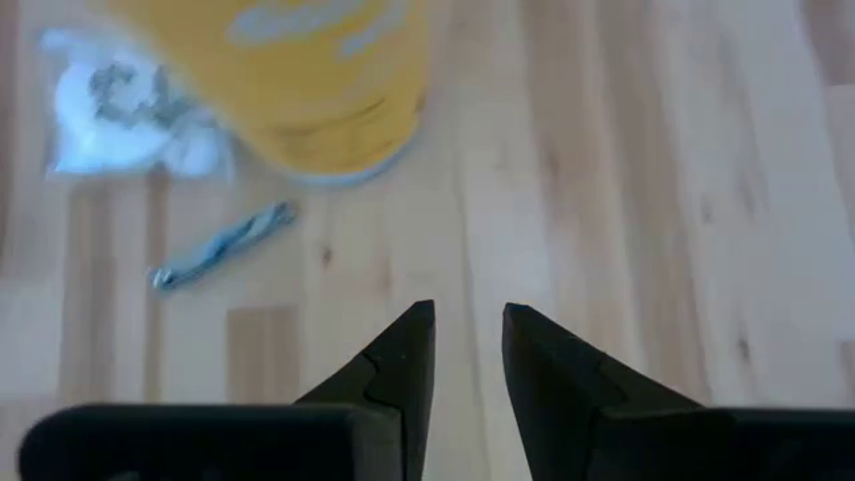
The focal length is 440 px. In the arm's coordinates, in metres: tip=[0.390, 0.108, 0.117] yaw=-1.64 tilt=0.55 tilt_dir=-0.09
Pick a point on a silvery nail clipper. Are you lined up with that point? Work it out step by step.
Silvery nail clipper: at (242, 235)
Going straight down, the gripper lands at: (444, 320)
Offset right in the image ≈ -0.110 m
Offset up in the image ≈ 0.045 m
Image right, in the arm's axes = (cos(yaw), sin(yaw)) = (cos(-1.64), sin(-1.64)) = (-0.069, -0.998)
Image up, in the arm's axes = (-sin(yaw), cos(yaw)) = (0.998, -0.069)
Move = offset right * image right + offset up * image up = -0.110 * (-0.069, -0.998) + 0.045 * (0.998, -0.069) = (0.052, 0.107) m
Goal = tip + move = (0.390, 0.108) + (0.052, 0.107) = (0.442, 0.215) m
Distance to move = sqrt(0.052^2 + 0.107^2) = 0.119 m
Lined up (within 0.02 m)? 0.119 >= 0.02, so no
